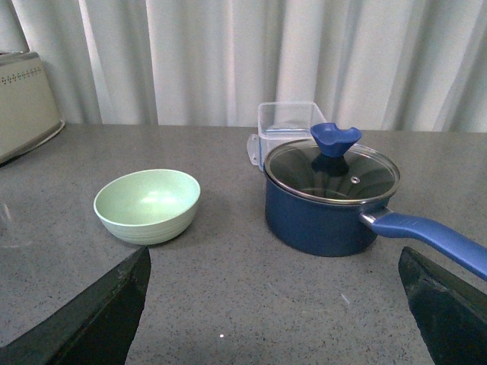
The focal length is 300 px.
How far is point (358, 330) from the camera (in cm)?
29.0
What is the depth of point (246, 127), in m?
0.762
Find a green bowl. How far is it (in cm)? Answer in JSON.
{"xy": [146, 207], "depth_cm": 45.0}
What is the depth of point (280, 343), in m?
0.279
